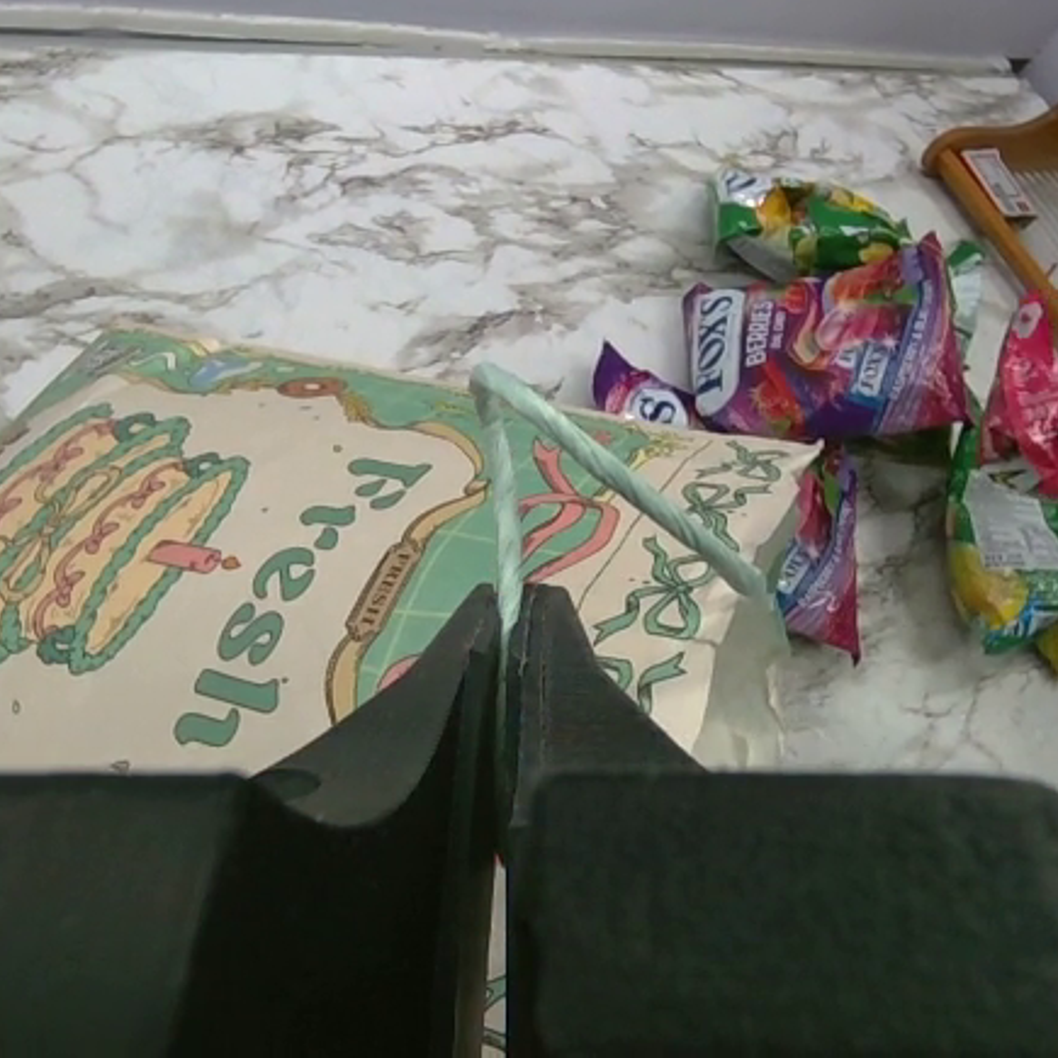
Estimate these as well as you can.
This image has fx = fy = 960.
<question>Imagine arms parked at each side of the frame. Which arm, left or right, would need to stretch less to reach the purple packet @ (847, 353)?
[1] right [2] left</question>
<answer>1</answer>
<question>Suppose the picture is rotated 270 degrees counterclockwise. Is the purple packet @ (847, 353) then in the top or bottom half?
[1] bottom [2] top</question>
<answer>1</answer>
